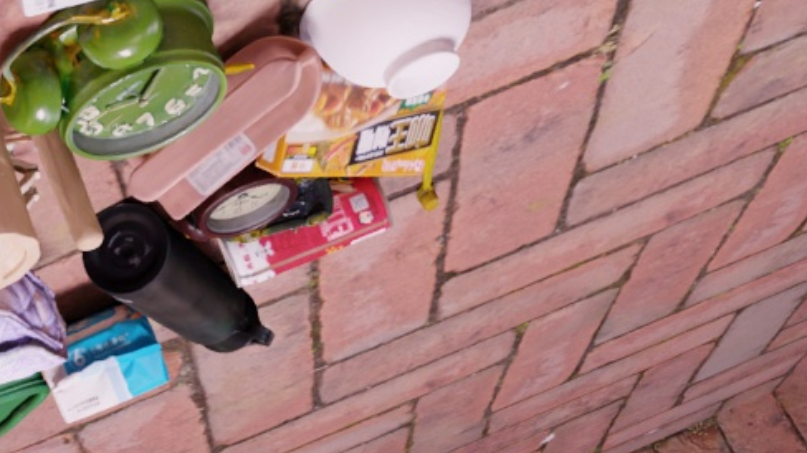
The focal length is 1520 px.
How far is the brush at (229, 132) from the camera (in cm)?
96.2
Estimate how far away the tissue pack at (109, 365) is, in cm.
120.8
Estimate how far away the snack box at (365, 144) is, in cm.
104.8
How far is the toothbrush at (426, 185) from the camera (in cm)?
122.6
